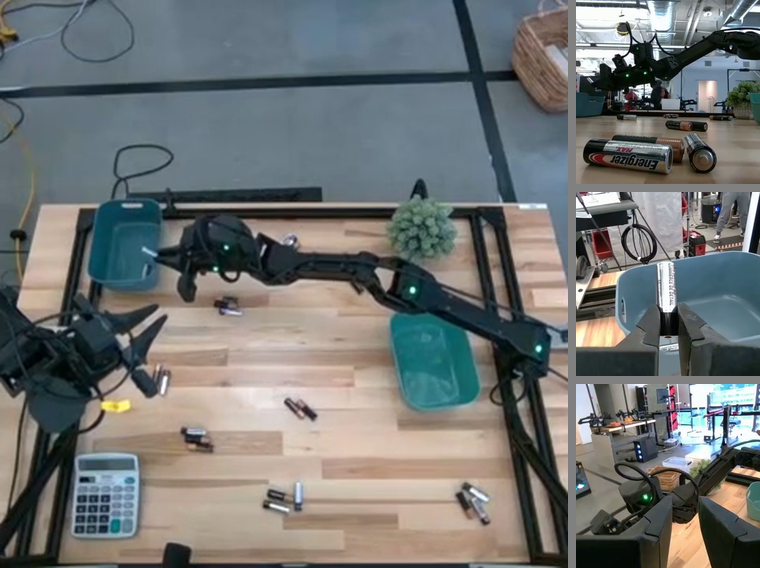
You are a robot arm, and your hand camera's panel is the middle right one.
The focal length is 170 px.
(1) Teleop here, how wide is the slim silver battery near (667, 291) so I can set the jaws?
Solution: roughly 1.3 centimetres
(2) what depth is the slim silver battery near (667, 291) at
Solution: roughly 10.7 centimetres
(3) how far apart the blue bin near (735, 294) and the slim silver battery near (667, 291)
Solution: roughly 21.3 centimetres
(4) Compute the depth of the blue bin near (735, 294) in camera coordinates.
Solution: roughly 27.3 centimetres
